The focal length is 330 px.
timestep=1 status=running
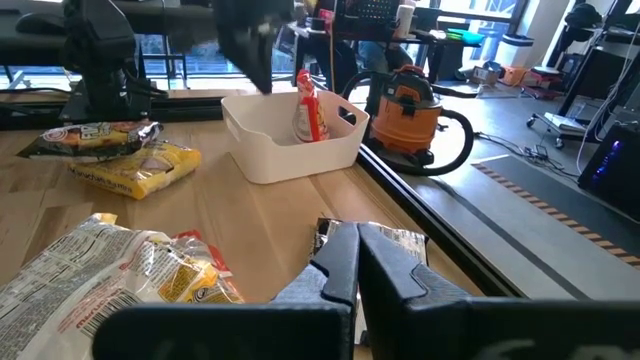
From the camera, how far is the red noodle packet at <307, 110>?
Roughly 0.501 metres.
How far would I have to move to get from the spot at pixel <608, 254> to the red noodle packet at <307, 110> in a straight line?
They're about 2.067 metres apart.
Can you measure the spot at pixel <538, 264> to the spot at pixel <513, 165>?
About 1.180 metres apart.
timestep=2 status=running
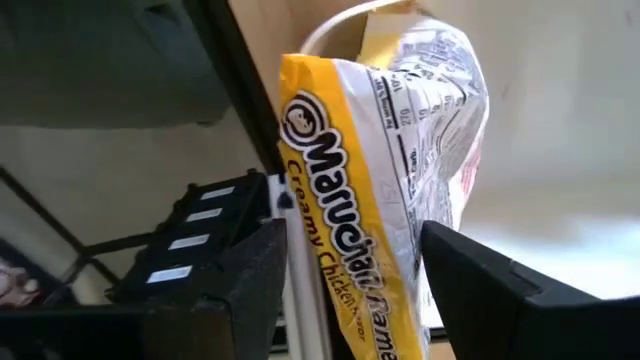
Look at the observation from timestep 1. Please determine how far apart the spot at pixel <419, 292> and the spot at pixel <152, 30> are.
Straight line: 0.924 metres.
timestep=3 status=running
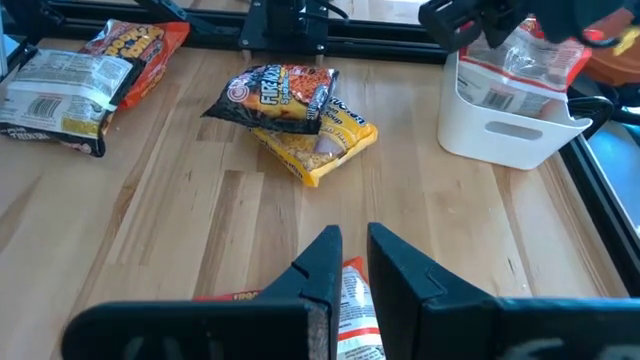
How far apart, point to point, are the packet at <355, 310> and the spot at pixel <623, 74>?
I get 2.274 metres.
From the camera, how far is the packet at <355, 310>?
I'd estimate 0.254 metres.
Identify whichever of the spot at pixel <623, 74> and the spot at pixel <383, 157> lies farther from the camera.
That would be the spot at pixel <623, 74>.
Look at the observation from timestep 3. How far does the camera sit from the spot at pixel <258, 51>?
Roughly 0.485 metres.
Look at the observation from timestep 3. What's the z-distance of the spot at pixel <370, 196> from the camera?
0.353 metres.
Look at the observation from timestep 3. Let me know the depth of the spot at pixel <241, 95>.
It's roughly 0.345 metres from the lens.
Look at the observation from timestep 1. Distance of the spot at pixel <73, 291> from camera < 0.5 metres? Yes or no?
yes
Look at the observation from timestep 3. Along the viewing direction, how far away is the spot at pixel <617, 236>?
I'd say 0.325 metres.
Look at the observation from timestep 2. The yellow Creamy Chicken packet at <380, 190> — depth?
It's 0.086 metres away.
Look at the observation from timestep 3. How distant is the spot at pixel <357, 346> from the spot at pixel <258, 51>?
I get 0.420 metres.
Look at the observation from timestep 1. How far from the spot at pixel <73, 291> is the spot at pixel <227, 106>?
About 0.322 metres.
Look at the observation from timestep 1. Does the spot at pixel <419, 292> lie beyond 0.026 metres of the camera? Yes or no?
yes
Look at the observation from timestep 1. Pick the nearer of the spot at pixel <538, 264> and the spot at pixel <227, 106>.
The spot at pixel <227, 106> is in front.
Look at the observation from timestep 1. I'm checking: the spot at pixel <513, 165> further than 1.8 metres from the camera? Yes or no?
yes
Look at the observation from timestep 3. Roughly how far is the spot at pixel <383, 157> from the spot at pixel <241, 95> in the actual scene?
approx 0.175 metres
